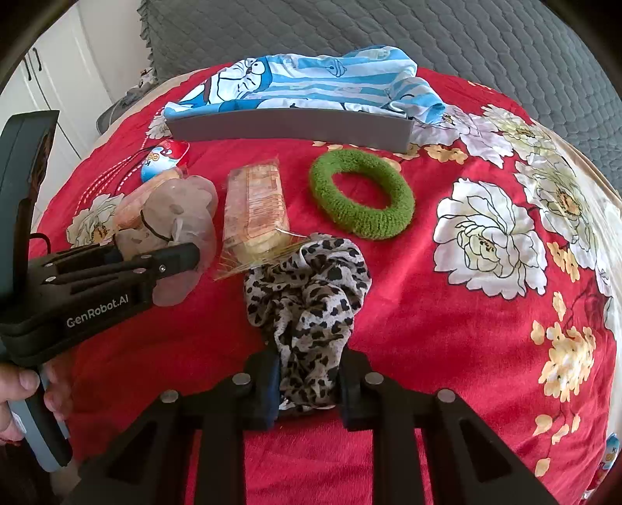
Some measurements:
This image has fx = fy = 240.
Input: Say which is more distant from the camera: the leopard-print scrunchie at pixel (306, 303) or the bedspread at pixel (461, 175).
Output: The bedspread.
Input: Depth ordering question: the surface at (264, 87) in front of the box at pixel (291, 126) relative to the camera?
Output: No.
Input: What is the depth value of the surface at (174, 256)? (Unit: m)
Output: 0.12 meters.
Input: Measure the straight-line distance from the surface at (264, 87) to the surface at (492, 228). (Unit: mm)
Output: 372 millimeters.
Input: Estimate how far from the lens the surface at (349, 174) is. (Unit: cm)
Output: 18 centimeters.
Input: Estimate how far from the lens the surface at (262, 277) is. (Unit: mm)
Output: 117 millimeters.
